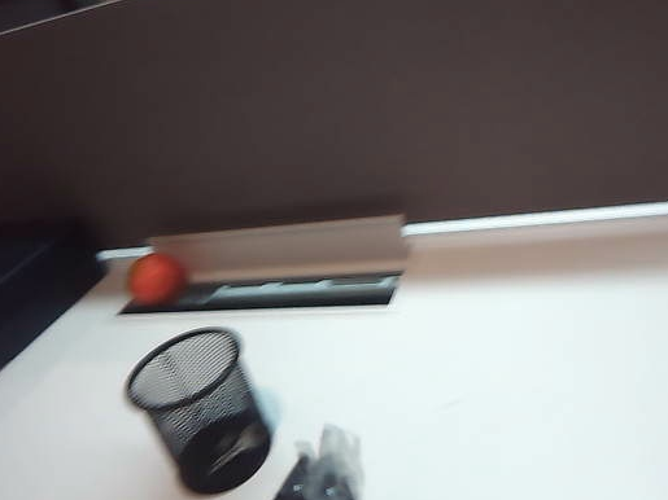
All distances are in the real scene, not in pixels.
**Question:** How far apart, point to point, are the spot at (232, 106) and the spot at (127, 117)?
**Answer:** Approx. 14.9 cm

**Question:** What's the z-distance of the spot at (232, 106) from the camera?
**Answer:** Approx. 69.8 cm

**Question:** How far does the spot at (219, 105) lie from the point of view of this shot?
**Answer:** Approx. 70.2 cm

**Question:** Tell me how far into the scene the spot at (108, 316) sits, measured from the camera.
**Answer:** Approx. 79.0 cm

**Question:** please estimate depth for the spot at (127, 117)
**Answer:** Approx. 75.4 cm

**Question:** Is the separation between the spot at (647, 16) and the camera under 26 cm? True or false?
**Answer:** False

